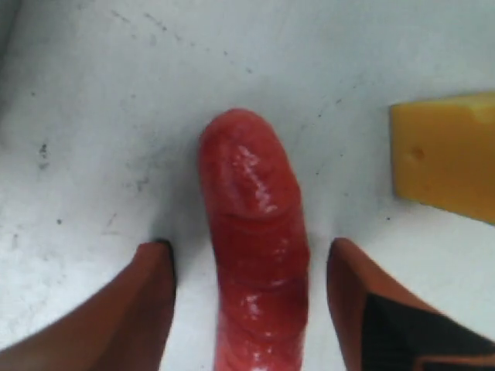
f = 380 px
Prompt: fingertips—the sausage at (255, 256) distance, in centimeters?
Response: 2.1 centimeters

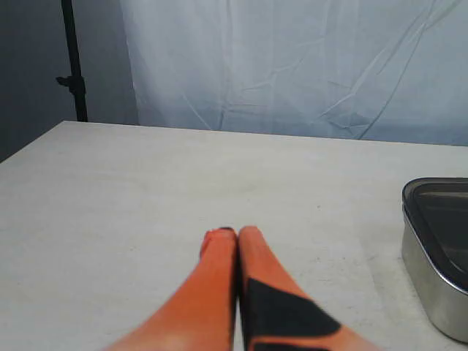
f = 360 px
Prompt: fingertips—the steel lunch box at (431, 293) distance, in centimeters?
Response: 28.0 centimeters

